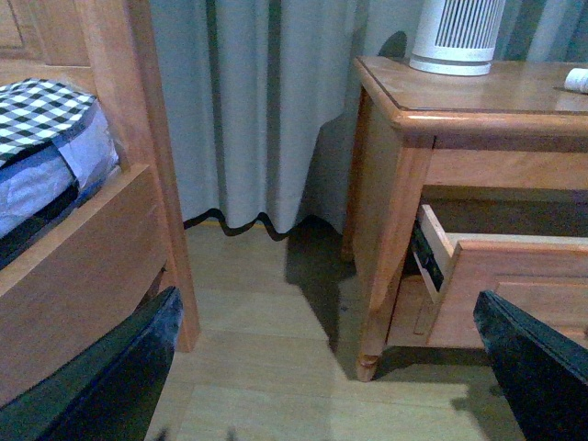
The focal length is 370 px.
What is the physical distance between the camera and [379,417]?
1.952 feet

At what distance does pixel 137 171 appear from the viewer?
0.465 meters

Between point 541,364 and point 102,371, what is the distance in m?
0.088

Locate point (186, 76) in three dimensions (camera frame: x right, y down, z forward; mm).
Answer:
(-234, -324, 793)

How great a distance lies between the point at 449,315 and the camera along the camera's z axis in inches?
15.13

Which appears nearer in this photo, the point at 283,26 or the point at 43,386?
the point at 43,386

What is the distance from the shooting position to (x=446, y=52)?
0.561 m

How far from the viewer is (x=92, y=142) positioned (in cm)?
39.7

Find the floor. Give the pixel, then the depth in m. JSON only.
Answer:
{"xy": [266, 321], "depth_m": 0.772}

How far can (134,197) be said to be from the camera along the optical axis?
45.5cm

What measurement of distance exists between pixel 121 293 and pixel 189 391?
28.1cm

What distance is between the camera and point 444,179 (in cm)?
43.0

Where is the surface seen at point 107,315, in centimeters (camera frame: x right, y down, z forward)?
(-20.9, 10.1, 40.9)

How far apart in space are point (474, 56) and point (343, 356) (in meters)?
0.557

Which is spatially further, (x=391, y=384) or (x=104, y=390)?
(x=391, y=384)

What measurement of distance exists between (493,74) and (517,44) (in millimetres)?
209

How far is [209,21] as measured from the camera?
77.8 cm

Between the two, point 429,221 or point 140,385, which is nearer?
point 140,385
